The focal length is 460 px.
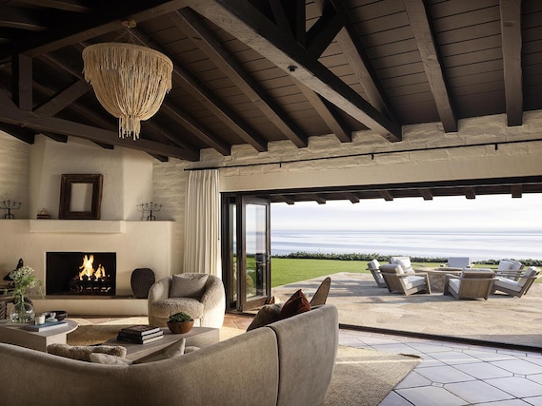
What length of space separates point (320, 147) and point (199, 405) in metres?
4.72

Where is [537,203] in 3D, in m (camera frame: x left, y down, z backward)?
(-8.93, 0.00, -15.63)

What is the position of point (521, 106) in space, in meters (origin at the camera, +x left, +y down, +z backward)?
(-2.58, -0.99, -4.81)

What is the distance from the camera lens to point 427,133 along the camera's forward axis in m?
5.63

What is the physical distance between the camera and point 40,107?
4.87 meters

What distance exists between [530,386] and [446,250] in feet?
41.0

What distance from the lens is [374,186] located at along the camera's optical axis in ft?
19.7

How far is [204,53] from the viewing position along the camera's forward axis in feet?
15.8

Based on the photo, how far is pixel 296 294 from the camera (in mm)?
3523

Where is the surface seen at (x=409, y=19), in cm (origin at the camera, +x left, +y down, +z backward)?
(-107, -142, -359)

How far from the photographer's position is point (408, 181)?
5.74m

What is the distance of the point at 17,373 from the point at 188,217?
203 inches

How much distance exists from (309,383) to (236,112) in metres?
4.00

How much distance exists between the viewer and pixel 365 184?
6048mm

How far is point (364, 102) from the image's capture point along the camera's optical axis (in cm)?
461

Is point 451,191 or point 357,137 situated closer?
point 357,137

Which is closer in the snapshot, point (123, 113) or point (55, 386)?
point (55, 386)

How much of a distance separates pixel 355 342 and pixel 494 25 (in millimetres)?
3522

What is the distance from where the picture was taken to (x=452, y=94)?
16.5ft

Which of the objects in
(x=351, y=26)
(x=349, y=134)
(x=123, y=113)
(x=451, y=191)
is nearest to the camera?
(x=123, y=113)

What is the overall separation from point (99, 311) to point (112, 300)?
0.28 metres

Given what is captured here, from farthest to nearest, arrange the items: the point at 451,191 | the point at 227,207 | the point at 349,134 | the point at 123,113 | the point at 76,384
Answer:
the point at 451,191
the point at 227,207
the point at 349,134
the point at 123,113
the point at 76,384

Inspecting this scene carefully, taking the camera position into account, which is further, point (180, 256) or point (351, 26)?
point (180, 256)
